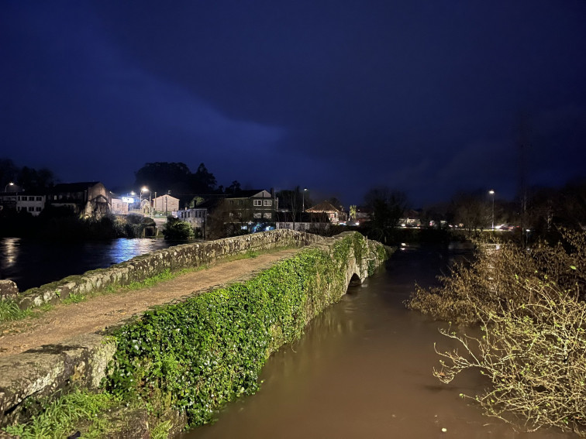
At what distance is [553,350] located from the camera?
21.2 feet

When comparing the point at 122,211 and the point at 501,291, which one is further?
the point at 122,211

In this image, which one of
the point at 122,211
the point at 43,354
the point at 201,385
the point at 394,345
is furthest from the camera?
the point at 122,211

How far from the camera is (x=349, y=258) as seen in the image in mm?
19062

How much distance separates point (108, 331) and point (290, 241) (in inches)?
740

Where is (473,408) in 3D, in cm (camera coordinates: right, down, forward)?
(326, 341, 729)

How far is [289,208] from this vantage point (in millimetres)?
68000

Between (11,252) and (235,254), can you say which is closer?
(235,254)

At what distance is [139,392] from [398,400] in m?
5.15

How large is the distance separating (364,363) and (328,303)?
17.4ft

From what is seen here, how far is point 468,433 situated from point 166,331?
5.01m

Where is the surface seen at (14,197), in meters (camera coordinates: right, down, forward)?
(-45.64, -3.55, 66.31)

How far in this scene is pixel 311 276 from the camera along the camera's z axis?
41.0 feet

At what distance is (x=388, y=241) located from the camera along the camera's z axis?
52.5 m

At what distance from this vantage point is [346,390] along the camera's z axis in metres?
8.24

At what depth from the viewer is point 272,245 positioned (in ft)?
68.2

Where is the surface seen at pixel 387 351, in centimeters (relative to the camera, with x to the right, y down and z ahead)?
(249, 349, 1073)

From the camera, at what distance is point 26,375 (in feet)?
11.2

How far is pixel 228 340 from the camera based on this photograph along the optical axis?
6543 millimetres

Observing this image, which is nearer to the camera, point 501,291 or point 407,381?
point 407,381

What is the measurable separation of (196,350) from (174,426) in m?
0.98

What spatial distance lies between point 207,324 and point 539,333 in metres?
4.95

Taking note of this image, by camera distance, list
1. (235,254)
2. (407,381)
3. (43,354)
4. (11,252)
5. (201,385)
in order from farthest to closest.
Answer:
(11,252) → (235,254) → (407,381) → (201,385) → (43,354)
